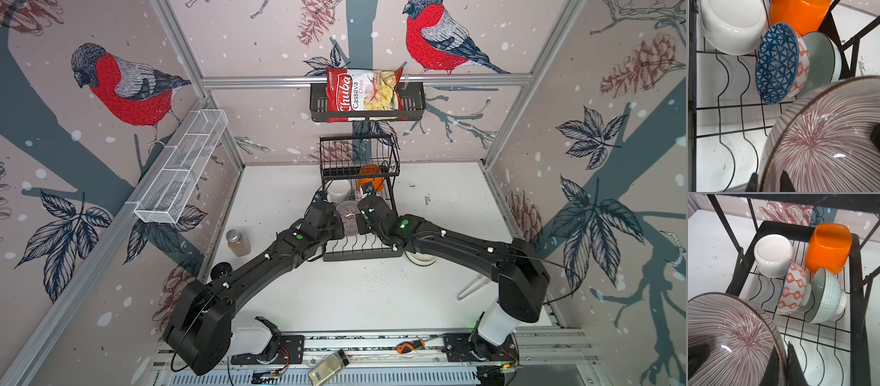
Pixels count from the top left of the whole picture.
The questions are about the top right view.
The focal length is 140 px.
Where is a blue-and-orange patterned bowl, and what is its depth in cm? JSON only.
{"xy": [777, 62], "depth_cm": 27.0}
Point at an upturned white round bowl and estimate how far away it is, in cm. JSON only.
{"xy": [731, 13], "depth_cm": 20.9}
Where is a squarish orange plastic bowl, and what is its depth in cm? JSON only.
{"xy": [798, 4], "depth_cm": 24.5}
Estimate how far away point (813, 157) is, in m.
0.123
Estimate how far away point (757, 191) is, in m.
0.074
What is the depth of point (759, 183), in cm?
6.7
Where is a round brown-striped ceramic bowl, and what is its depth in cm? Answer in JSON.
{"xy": [828, 148], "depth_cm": 12.4}
